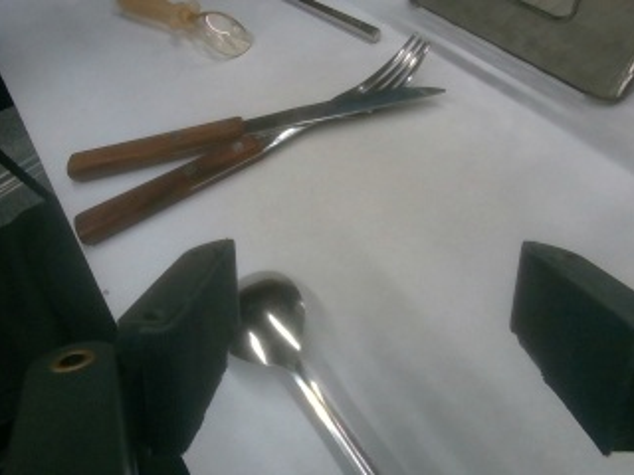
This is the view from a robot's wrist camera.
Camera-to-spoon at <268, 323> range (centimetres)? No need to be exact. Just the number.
17

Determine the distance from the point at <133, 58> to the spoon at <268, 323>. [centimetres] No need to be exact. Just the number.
23

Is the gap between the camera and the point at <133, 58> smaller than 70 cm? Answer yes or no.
Yes.

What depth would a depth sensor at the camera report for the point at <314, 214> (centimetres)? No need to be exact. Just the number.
20

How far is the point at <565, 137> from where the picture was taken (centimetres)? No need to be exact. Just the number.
20

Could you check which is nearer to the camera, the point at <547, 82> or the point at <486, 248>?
point at <486, 248>

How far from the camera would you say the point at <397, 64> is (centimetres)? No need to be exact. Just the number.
24

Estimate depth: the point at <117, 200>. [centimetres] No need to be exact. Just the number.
21

